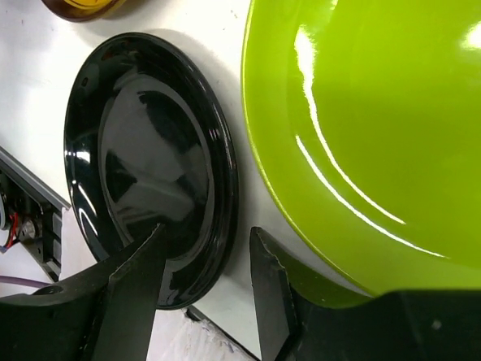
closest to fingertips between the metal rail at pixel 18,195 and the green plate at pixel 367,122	The green plate.
